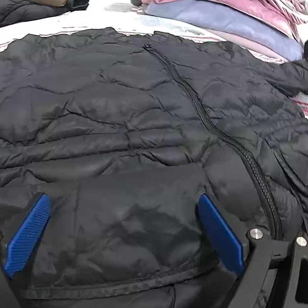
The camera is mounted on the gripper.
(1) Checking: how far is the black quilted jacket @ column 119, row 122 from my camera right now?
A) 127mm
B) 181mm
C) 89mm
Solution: B
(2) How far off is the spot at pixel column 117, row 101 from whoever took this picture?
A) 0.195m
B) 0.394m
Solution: A
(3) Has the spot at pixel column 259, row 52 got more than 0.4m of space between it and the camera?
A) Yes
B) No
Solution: A
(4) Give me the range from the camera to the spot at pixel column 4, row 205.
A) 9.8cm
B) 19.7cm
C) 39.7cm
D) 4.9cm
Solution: A
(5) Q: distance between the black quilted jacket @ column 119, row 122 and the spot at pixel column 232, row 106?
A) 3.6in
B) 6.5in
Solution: B
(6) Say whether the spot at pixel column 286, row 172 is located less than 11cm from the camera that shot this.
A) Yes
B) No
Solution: B
